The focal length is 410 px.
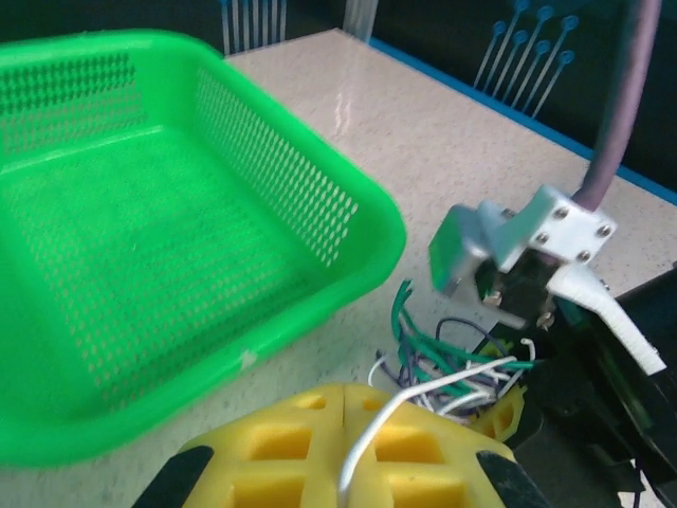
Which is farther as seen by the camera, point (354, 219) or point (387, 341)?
point (387, 341)

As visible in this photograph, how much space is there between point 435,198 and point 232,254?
9.15 inches

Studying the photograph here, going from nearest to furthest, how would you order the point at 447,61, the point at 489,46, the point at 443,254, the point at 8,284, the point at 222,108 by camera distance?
the point at 443,254 < the point at 8,284 < the point at 222,108 < the point at 489,46 < the point at 447,61

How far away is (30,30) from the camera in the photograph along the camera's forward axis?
427 millimetres

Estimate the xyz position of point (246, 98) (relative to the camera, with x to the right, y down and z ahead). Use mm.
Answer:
(-82, -138, 368)

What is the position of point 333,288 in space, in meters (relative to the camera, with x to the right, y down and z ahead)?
(-0.003, 0.020, 0.238)

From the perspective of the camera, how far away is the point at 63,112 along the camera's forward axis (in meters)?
0.399

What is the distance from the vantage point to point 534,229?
121 millimetres

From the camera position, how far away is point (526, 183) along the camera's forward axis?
50.6 cm

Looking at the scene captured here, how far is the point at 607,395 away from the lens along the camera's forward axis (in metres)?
0.147

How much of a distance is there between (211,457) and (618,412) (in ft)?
0.489

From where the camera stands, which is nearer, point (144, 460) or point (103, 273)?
point (144, 460)

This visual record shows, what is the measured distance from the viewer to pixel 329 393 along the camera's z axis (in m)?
0.083

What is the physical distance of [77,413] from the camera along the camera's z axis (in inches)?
9.81

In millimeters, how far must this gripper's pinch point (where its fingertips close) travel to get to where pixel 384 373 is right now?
227

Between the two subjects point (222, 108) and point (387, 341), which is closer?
point (387, 341)

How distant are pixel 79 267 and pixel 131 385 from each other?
0.388 ft

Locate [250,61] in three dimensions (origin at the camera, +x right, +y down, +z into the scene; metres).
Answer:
(-0.132, -0.287, 0.614)

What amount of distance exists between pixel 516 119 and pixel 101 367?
0.636m

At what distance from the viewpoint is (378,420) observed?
0.234ft

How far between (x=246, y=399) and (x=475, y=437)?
0.242 meters

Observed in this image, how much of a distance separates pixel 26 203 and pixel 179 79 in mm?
188

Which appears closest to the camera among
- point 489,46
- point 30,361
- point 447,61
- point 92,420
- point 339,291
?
point 92,420

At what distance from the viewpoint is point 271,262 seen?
1.182ft

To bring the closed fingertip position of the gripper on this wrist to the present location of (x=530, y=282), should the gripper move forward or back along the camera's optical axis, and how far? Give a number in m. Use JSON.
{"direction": "forward", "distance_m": 0.040}

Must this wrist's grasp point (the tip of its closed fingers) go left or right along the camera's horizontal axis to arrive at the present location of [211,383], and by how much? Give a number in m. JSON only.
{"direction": "left", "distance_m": 0.060}

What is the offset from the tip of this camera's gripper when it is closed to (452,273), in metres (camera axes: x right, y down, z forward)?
(0.037, -0.027, 0.047)
